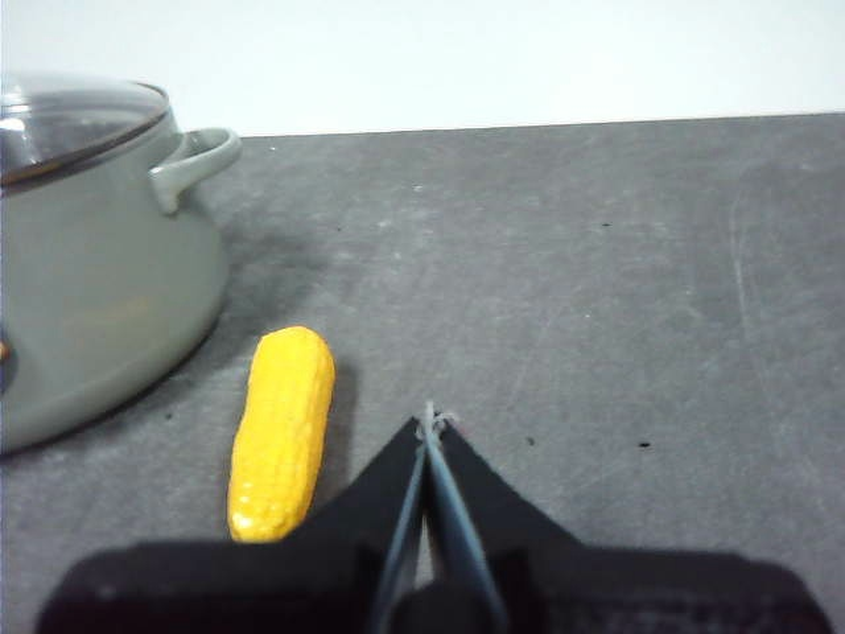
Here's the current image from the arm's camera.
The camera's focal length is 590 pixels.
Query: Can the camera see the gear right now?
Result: No.
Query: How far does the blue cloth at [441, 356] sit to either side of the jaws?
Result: I don't see any blue cloth in this image.
